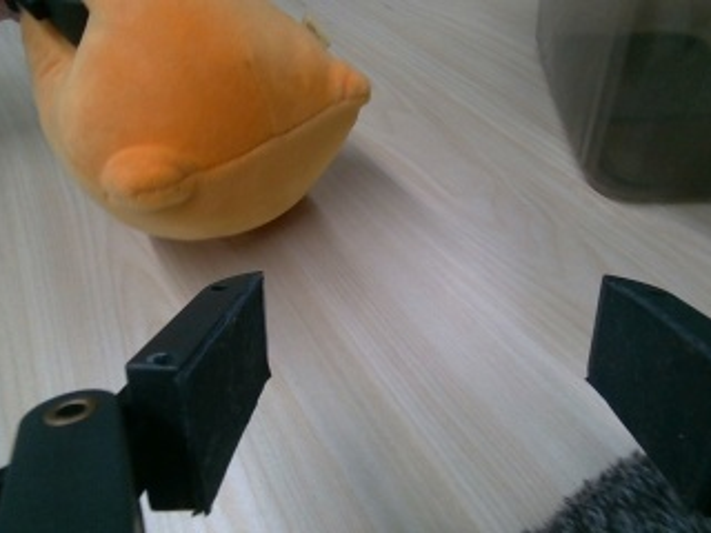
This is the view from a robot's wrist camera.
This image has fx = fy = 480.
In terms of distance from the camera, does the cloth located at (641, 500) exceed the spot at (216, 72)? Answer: No.
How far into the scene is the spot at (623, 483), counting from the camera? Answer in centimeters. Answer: 14.6
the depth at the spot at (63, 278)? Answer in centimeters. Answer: 24.3
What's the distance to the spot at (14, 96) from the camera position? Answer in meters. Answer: 0.374
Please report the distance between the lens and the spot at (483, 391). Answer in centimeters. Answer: 18.2
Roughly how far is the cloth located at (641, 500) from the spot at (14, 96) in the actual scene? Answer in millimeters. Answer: 458
